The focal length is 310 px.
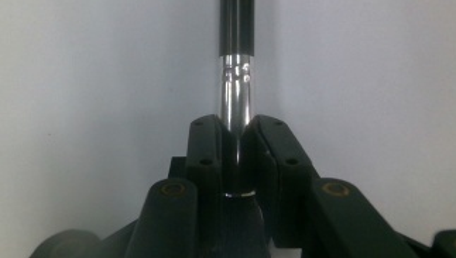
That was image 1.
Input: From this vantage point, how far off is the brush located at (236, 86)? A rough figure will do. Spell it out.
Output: Nine centimetres.
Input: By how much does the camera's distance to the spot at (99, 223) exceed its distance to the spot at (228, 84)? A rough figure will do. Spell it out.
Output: Three centimetres.
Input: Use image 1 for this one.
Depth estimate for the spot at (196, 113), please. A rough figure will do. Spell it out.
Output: Twelve centimetres.
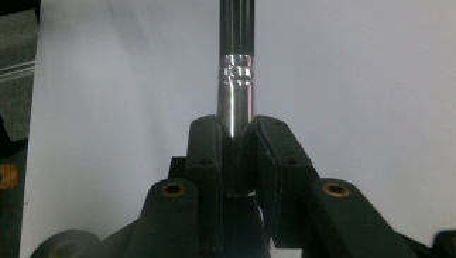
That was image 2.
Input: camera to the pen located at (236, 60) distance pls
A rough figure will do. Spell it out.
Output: Nine centimetres.
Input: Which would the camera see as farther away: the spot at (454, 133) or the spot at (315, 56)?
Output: The spot at (315, 56).
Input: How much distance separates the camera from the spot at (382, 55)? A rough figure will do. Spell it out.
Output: Thirty-one centimetres.
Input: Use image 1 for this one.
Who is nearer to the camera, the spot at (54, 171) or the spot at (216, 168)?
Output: The spot at (216, 168).
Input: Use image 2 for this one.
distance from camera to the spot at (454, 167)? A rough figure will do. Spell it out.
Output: Twenty-four centimetres.
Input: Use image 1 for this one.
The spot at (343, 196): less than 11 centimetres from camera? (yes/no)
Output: Yes.
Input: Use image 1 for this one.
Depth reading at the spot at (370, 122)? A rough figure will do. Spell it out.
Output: Eleven centimetres.
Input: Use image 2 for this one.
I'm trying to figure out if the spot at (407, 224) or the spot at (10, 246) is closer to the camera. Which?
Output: The spot at (407, 224).
